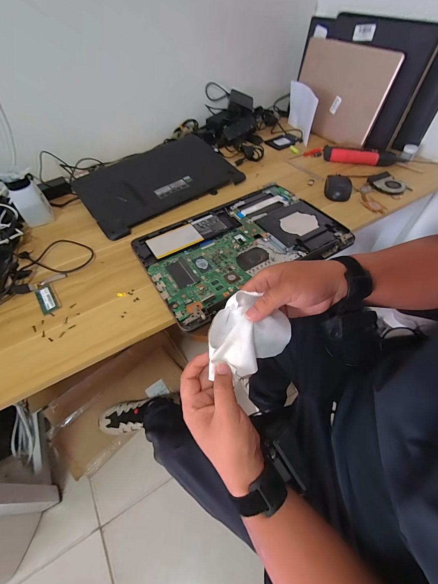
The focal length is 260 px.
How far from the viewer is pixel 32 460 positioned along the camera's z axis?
846 mm

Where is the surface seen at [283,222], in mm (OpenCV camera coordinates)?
(131, -141, 524)

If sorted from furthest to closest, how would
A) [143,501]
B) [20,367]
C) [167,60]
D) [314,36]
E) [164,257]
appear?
[143,501] → [314,36] → [167,60] → [164,257] → [20,367]

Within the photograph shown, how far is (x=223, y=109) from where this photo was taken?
78.8 centimetres

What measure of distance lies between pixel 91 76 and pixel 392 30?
0.698 meters

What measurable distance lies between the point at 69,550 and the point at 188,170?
3.690 ft

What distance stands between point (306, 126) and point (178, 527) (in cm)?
124.4

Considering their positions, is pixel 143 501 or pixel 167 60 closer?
pixel 167 60

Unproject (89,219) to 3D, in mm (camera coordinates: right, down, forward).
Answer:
(-291, -163, 582)

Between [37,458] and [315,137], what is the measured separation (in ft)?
4.435

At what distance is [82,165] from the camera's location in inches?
28.56

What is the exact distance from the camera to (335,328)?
0.319m

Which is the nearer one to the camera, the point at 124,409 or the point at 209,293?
the point at 209,293

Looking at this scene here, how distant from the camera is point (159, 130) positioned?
0.775 meters

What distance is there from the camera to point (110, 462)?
872 millimetres

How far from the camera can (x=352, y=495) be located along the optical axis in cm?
34.1

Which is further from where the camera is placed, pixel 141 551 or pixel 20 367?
pixel 141 551

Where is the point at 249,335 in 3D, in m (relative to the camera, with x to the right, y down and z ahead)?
(0.036, 0.050, 0.300)

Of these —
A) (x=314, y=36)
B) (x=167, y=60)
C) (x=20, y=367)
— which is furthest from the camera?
(x=314, y=36)

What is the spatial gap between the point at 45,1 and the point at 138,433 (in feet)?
3.652

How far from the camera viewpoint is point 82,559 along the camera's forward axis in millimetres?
753

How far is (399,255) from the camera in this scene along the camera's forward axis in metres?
0.329

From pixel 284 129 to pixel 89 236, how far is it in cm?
66.8
